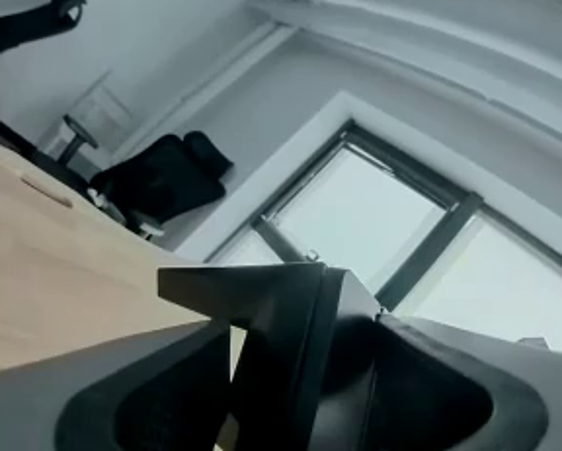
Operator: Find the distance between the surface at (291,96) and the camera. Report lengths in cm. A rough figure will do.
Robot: 178 cm.
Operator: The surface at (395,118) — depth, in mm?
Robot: 1453 mm.
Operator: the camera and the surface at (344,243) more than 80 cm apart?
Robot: Yes.
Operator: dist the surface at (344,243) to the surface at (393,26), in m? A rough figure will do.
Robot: 1.22 m.
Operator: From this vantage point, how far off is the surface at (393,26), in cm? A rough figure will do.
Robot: 125 cm.
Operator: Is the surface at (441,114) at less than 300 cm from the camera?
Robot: Yes.
